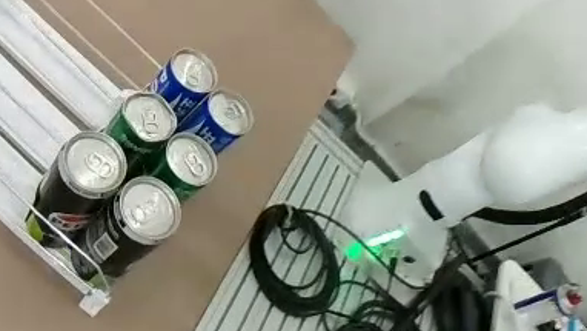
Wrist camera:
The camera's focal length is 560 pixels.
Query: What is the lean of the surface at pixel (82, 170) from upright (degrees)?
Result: 83
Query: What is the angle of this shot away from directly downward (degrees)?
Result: 48
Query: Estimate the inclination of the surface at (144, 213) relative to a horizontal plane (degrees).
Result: 4
